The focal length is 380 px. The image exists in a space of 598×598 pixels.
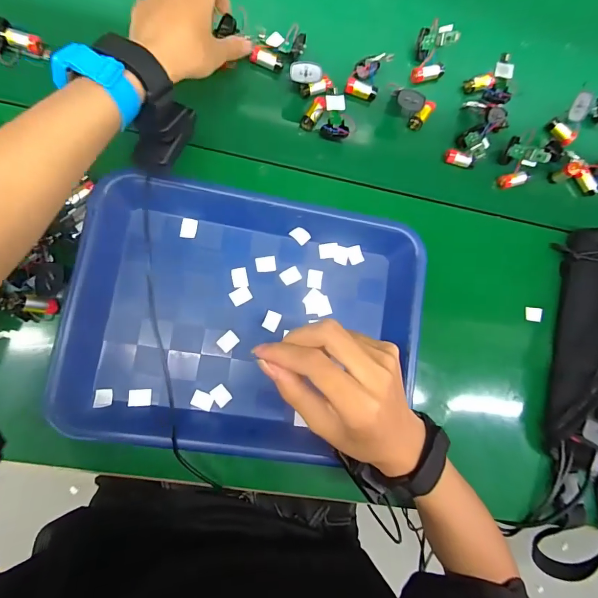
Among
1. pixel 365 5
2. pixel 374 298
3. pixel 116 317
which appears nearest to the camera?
pixel 116 317

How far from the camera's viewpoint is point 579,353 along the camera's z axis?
422 millimetres

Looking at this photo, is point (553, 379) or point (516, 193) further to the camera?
point (516, 193)

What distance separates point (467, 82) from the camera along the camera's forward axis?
469mm

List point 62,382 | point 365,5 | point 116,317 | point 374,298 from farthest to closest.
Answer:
point 365,5, point 374,298, point 116,317, point 62,382

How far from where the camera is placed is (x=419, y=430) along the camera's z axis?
29.3cm

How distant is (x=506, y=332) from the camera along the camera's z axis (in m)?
0.45

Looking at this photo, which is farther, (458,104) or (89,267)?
(458,104)

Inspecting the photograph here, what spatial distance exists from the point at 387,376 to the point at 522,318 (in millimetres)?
293

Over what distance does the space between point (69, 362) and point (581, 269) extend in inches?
22.01

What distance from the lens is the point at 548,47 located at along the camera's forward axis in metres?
0.51

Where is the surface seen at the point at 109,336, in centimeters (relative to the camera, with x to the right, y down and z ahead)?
(-18.5, 3.7, 37.0)

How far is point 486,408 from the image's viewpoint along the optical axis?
442 mm

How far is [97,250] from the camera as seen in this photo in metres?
0.36

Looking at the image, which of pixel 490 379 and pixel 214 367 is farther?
pixel 490 379

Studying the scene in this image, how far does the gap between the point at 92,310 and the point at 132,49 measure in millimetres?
225

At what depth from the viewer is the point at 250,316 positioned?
15.52 inches

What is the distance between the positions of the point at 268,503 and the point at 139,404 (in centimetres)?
18.9

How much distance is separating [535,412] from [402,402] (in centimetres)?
27.2

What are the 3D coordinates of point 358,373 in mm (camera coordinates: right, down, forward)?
(38, 47, 241)

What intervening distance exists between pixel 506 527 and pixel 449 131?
1.544ft

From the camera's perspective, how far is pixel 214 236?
15.81 inches

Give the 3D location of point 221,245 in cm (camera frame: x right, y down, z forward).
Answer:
(-8.2, -5.6, 40.2)
